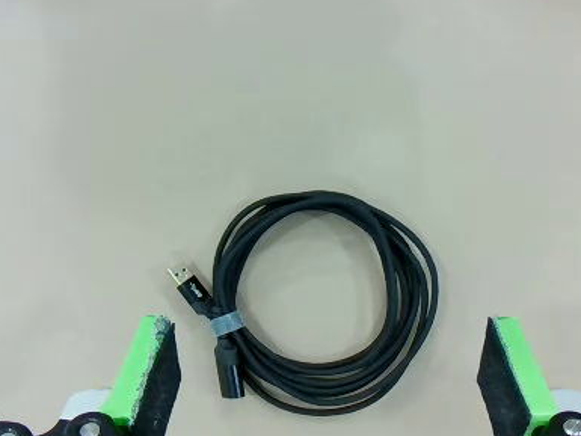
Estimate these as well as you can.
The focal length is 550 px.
Find out if pixel x=301, y=246 is farther than 0.8 metres from the camera
=> no
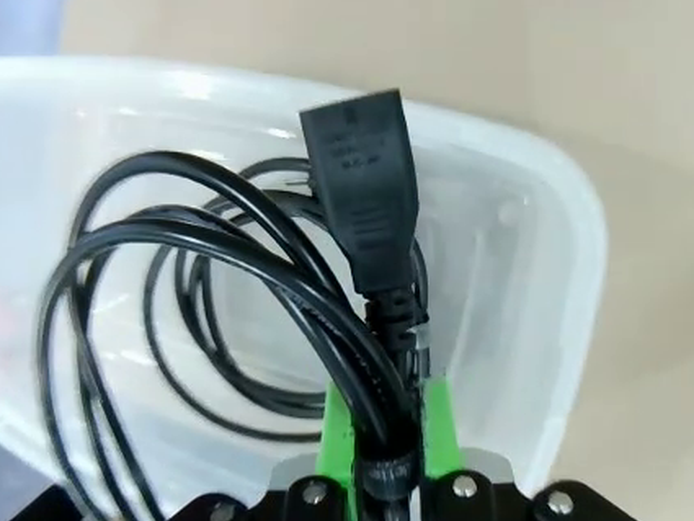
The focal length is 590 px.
Find out if pixel x=123, y=337 is farther than 0.6 metres from the camera
=> no
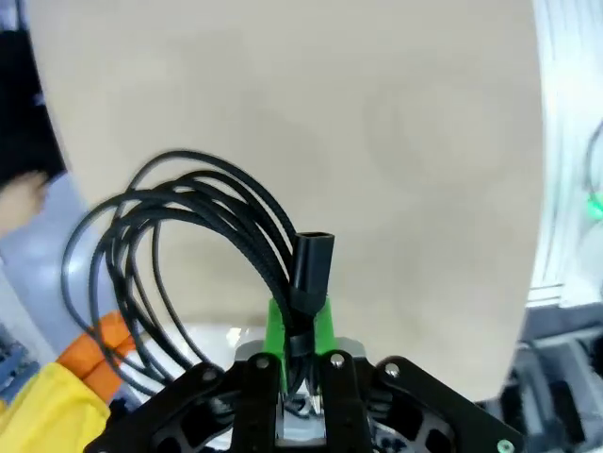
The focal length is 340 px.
Find out if pixel x=46, y=218 is farther than 3.9 metres from the camera
=> no
